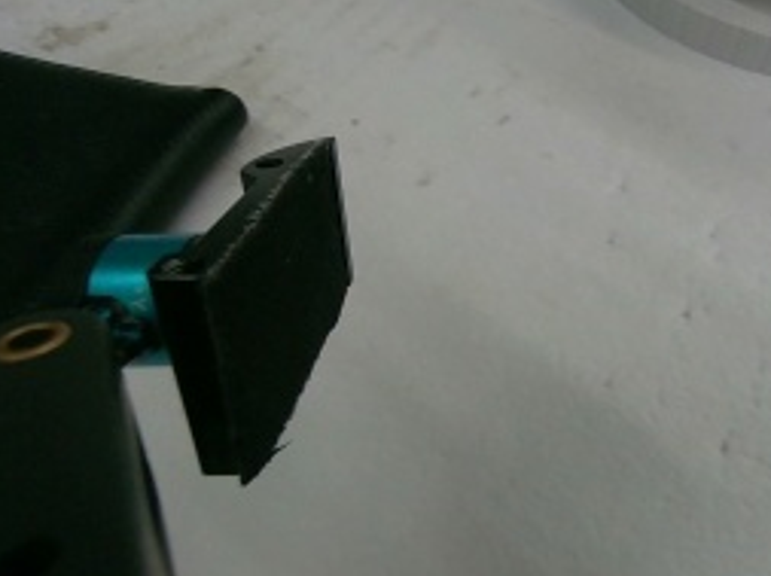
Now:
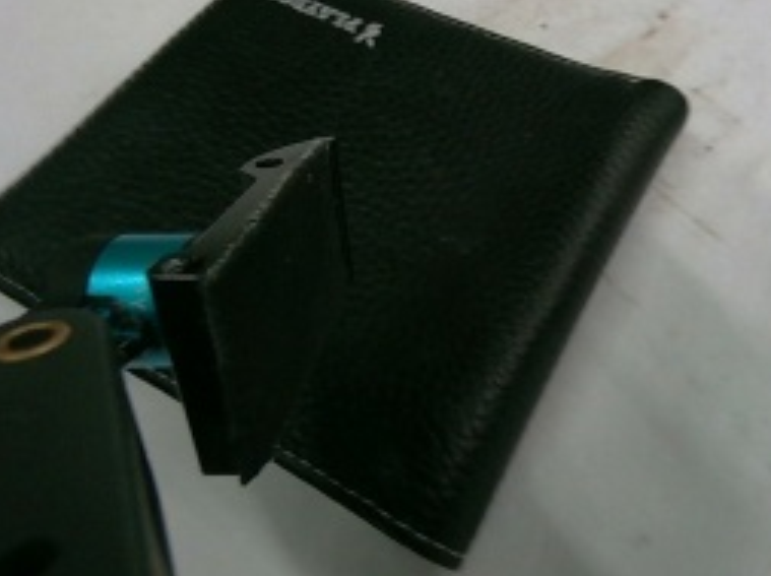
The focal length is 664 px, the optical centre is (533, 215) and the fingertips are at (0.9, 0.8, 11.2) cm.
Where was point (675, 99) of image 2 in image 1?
[230, 99]
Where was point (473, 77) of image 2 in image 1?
[67, 103]
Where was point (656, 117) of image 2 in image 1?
[214, 114]
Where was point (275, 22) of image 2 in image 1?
out of view
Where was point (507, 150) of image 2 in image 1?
[87, 151]
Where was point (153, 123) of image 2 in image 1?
out of view
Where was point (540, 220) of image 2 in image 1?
[105, 196]
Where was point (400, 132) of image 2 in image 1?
[0, 149]
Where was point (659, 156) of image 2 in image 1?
[222, 145]
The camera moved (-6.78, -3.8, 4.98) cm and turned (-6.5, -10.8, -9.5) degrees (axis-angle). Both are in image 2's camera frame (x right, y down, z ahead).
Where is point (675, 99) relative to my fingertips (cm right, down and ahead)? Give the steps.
In image 1: (230, 99)
Lens distortion: small
Corrected for the turn = (230, 99) rotated by (6.5, 10.8, 9.5) degrees = (392, -8)
Disparity in x = 392 - 675 = -283 px
Pixels from centre = 392 - 533 = -141 px
Depth = (focal length * move right - pixels from centre * move ahead) / disparity = (664 * (-6.78) - (-141) * 4.98) / (-283) = (-4501.92 - (-702.18)) / (-283) = -3799.74 / (-283) = 13.4 cm
Right of the camera = (x - centre x) * depth / focal length = (675 - 533) * 13.4 / 664 = 2.9 cm
Down from the camera = (y - centre y) * depth / focal length = (99 - 215) * 13.4 / 664 = -2.3 cm
Offset = (right, down, depth) - fingertips = (2.9, -2.3, 13.4) - (0.9, 0.8, 11.2) = (2.0, -3.1, 2.2) cm
Between the fingers? no
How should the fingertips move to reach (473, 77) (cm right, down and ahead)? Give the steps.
In image 1: (67, 103)
Lens distortion: small
Corrected for the turn = (67, 103) rotated by (6.5, 10.8, 9.5) degrees = (251, -22)
Disparity in x = 251 - 473 = -222 px
Pixels from centre = 251 - 533 = -282 px
Depth = (focal length * move right - pixels from centre * move ahead) / disparity = (664 * (-6.78) - (-282) * 4.98) / (-222) = (-4501.92 - (-1404.36)) / (-222) = -3097.56 / (-222) = 14.0 cm
Right of the camera = (x - centre x) * depth / focal length = (473 - 533) * 14.0 / 664 = -1.3 cm
Down from the camera = (y - centre y) * depth / focal length = (77 - 215) * 14.0 / 664 = -2.9 cm
Offset = (right, down, depth) - fingertips = (-1.3, -2.9, 14.0) - (0.9, 0.8, 11.2) = (-2.2, -3.7, 2.8) cm
Between the fingers? no
